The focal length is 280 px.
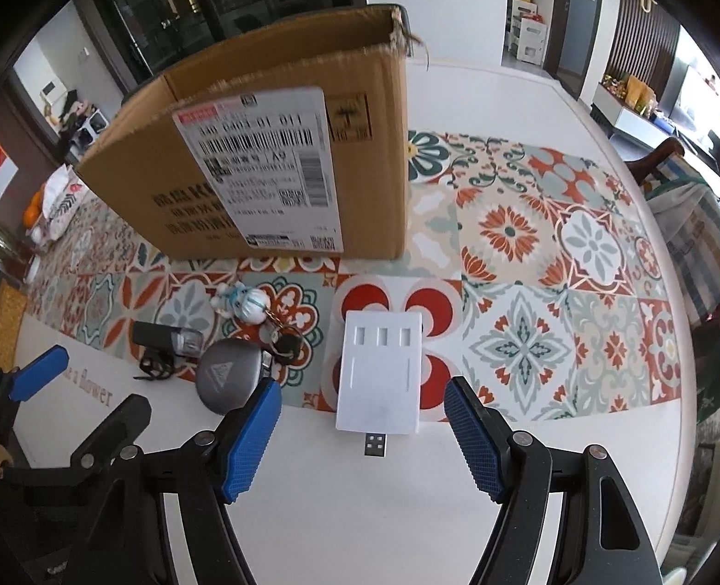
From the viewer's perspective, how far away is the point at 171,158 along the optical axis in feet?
0.389

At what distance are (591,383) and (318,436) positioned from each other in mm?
202

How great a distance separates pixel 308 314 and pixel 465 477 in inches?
6.19

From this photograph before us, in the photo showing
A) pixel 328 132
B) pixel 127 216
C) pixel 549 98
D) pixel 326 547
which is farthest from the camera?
pixel 549 98

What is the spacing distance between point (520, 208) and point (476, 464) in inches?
8.89

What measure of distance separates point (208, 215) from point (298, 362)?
0.396 feet

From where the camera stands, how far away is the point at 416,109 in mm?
308

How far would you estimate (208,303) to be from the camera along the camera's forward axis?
0.221m

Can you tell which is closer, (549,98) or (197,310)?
(197,310)

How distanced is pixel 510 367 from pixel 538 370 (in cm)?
2.3

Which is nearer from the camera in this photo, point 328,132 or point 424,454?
point 328,132

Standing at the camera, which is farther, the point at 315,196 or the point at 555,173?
the point at 555,173

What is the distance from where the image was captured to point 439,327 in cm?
18.7

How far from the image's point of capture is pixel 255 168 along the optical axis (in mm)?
130

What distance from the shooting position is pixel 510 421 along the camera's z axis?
0.501 feet

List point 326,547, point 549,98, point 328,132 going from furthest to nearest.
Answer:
point 549,98, point 326,547, point 328,132

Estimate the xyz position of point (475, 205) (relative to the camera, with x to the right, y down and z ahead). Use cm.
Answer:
(10.1, -7.8, 22.8)

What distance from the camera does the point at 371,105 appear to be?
3.76 inches

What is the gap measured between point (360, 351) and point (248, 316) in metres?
0.082

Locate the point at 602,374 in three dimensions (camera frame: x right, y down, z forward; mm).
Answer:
(185, 59, 151)

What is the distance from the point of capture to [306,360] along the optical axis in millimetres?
189

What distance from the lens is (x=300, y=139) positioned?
11.3cm

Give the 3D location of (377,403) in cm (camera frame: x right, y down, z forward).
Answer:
(1.0, 6.4, 15.5)
